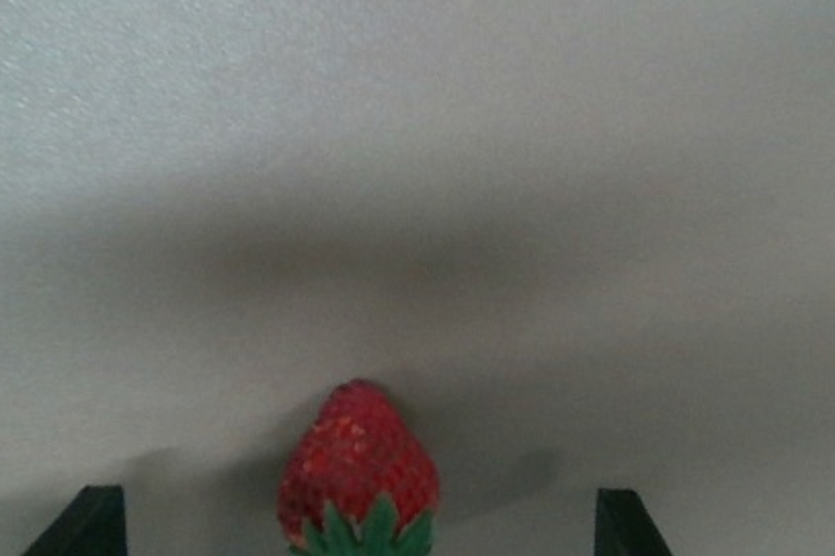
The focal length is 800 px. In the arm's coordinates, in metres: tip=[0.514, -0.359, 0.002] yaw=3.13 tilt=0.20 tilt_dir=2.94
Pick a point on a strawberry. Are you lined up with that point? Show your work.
Strawberry: pixel (358, 493)
Where the gripper would land: (362, 506)
Offset right in the picture ≈ -0.003 m
Offset up in the picture ≈ 0.012 m
Picture right, in the arm's axes = (cos(yaw), sin(yaw)) = (cos(3.13), sin(3.13)) = (-1.000, 0.012)
Picture up, in the arm's axes = (-sin(yaw), cos(yaw)) = (-0.012, -1.000)
Move = offset right * picture right + offset up * picture up = -0.003 * (-1.000, 0.012) + 0.012 * (-0.012, -1.000) = (0.003, -0.012) m
New position = tip + move = (0.514, -0.359) + (0.003, -0.012) = (0.517, -0.371) m
Distance to move = sqrt(0.003^2 + (-0.012)^2) = 0.012 m
Lined up (within 0.02 m)? 0.012 < 0.02, so yes
